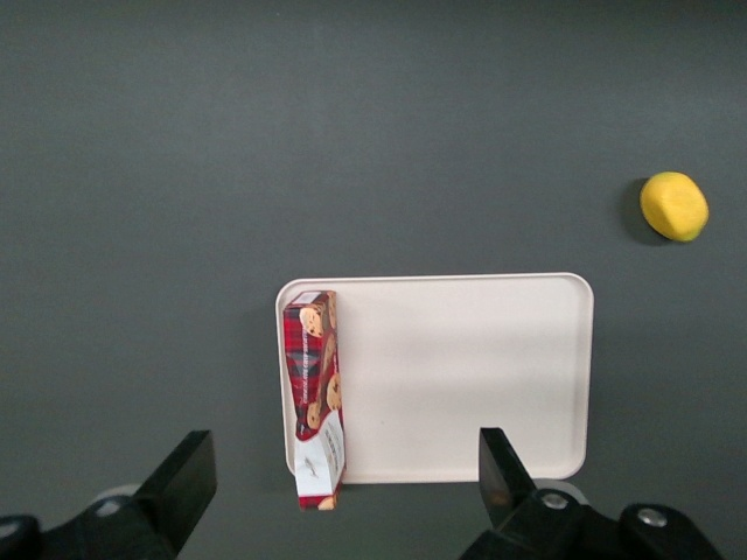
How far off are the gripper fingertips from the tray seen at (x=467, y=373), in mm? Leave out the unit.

400

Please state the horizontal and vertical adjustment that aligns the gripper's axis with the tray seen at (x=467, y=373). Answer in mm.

123 to the right, 114 down

